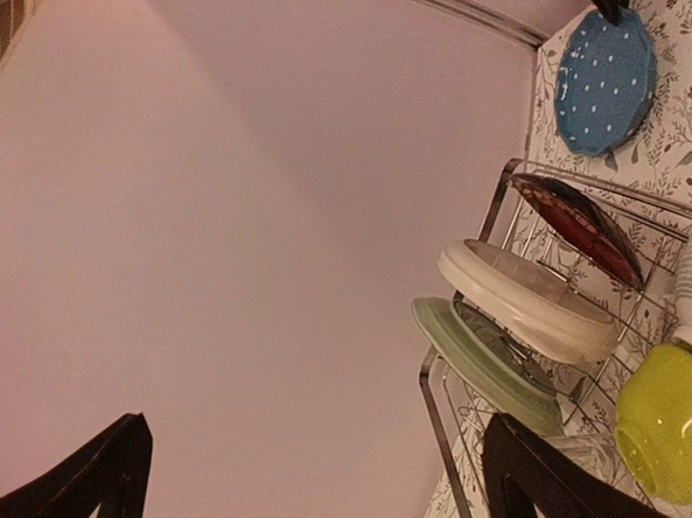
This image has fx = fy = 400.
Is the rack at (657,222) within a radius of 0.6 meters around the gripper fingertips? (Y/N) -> Y.
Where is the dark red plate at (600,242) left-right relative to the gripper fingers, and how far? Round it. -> 21 centimeters to the right.
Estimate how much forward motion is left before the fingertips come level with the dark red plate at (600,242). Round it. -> Around 16 centimeters.
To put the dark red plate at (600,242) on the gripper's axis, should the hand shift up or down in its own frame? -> Down.
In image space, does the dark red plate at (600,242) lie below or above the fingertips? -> Above.
